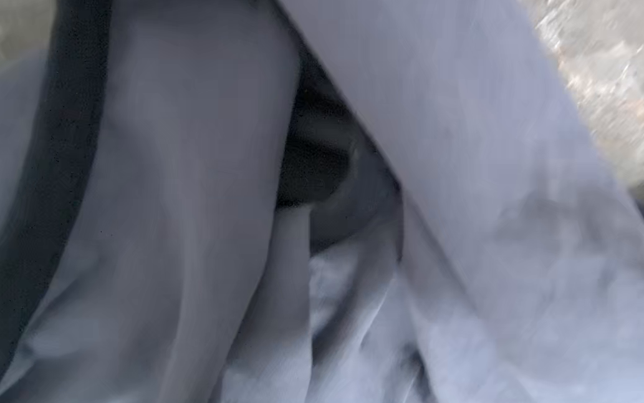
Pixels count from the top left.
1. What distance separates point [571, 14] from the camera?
15.3 centimetres
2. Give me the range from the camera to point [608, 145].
15.9 centimetres
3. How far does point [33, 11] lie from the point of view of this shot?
15.0 centimetres
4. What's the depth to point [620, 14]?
15.3 centimetres
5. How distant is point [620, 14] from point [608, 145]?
4.8 centimetres
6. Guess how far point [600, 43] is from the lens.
15.4 centimetres
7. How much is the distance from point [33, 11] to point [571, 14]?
18.8 centimetres
